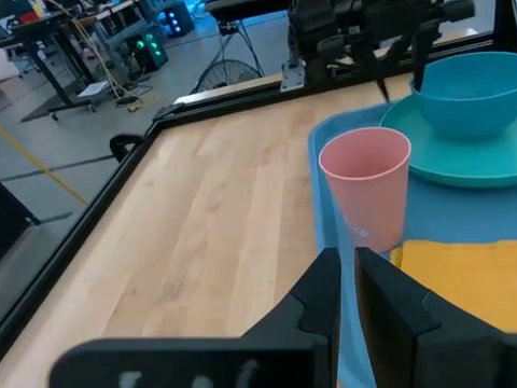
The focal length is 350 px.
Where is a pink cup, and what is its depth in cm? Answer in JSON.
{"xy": [364, 156], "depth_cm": 35.2}
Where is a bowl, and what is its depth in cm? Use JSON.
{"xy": [470, 109], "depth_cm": 39.1}
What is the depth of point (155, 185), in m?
0.581
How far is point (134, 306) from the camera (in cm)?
38.4
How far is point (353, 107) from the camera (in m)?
0.627
